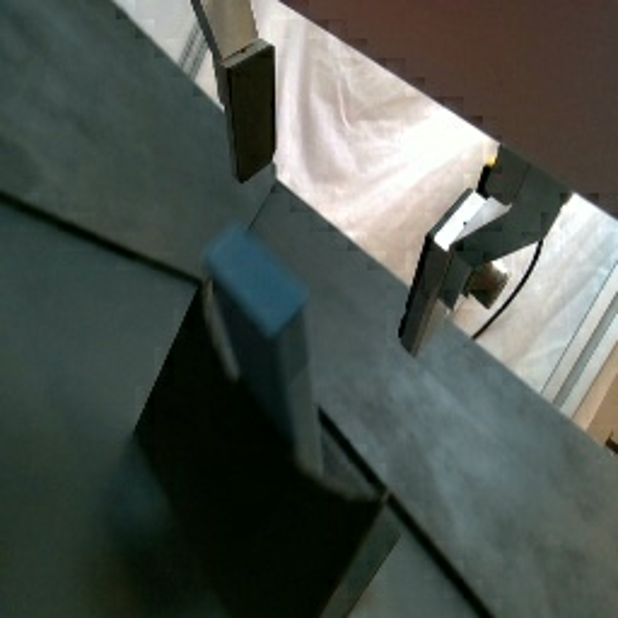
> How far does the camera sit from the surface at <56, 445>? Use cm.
16.5 cm, roughly.
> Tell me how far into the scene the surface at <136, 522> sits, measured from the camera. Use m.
It's about 0.163 m away.
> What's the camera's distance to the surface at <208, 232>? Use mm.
Estimated at 493 mm.
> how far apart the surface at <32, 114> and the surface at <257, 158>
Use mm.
Best guess: 287 mm.
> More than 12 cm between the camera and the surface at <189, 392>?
yes
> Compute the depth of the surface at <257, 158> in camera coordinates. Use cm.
I'd estimate 14.6 cm.
